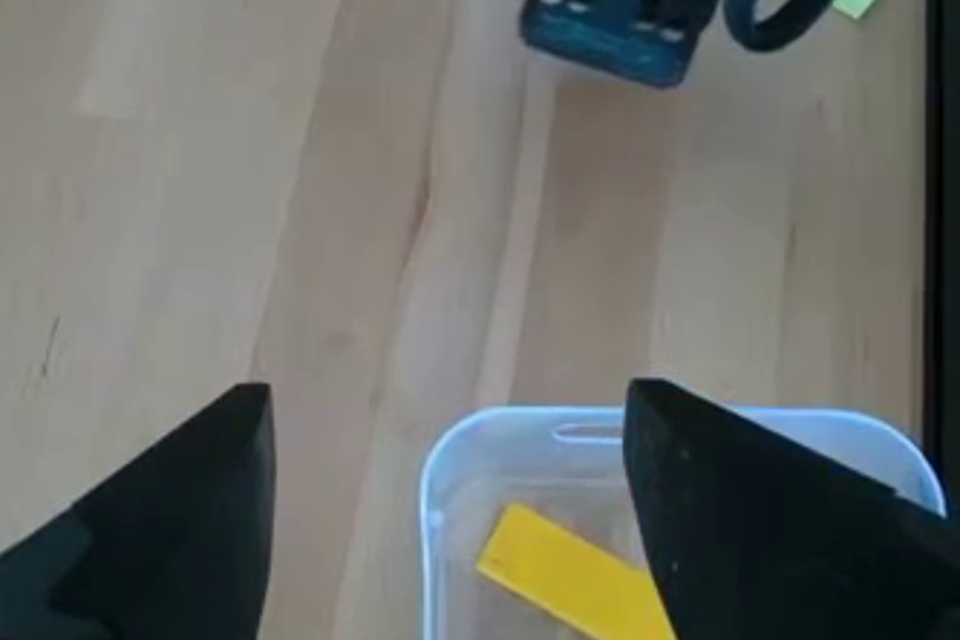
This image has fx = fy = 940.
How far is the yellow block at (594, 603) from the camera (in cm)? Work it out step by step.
Real size ≈ 2.6 cm
Edges: (580, 628), (622, 559)
Size in the image = √((622 - 580)² + (628 - 559)²) = 81 px
Depth = focal length · real size / size in the image = 940 · 2.6 / 81 = 30.2 cm
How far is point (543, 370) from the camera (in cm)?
34.0
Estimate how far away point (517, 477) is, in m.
0.329
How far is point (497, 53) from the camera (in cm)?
38.2
